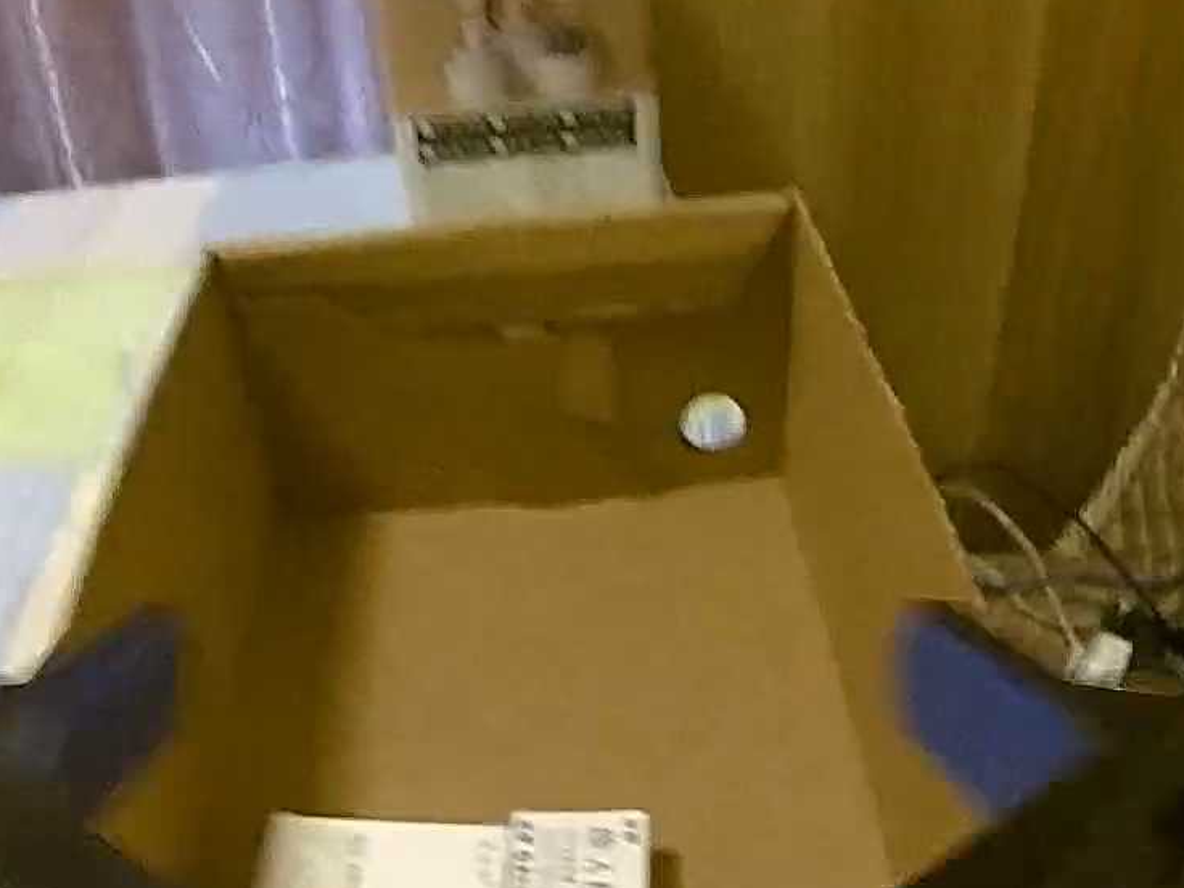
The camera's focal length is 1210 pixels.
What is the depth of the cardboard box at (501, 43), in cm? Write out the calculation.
Physical span ≈ 13.0 cm
Endpoints: (381, 52), (651, 34)
Span in the image = √((651 - 381)² + (52 - 34)²) = 271 px
Depth = focal length · physical span / span in the image = 1210 · 13.0 / 271 = 58.0 cm
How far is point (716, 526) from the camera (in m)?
0.466
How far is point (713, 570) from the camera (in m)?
0.449
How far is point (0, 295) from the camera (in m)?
0.666
